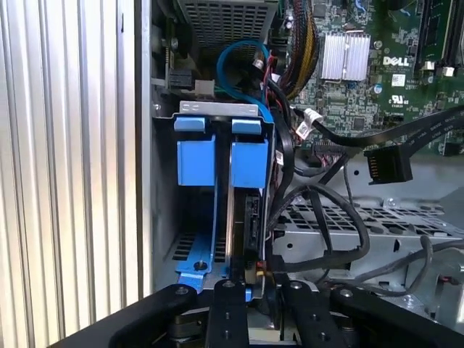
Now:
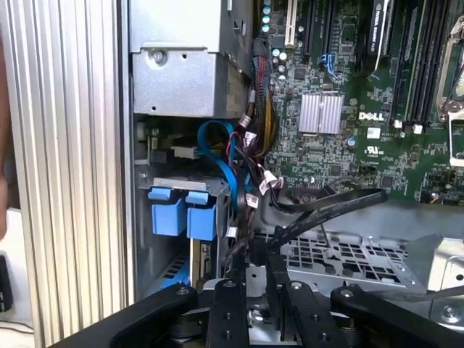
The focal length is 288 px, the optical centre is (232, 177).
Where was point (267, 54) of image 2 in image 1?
out of view
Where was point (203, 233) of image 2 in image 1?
[253, 177]
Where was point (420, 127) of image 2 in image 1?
[452, 69]
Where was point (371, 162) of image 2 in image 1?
[396, 113]
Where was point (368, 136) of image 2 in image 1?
[393, 84]
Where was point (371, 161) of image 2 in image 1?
[396, 112]
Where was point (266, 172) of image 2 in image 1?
[307, 110]
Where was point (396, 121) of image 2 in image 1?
[428, 62]
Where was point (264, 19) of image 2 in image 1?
out of view
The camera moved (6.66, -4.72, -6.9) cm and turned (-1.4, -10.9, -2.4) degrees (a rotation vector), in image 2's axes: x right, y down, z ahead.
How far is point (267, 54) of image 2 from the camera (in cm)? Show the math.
Match in image 1: out of view, so can't triangulate
Depth by eye: about 25.9 cm
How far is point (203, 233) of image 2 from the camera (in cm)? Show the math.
Match in image 1: (253, 177)
Lens distortion: small
Corrected for the turn = (253, 177) rotated by (1.4, 10.9, 2.4) degrees = (310, 172)
Parallax in x = 310 - 203 = 107 px
Pixels from centre = 310 - 232 = 78 px
Depth = (focal length * move right - pixels from centre * move ahead) / parallax = (288 * 6.66 - 78 * (-6.9)) / 107 = (1918.08 - (-538.2)) / 107 = 2456.28 / 107 = 23.0 cm
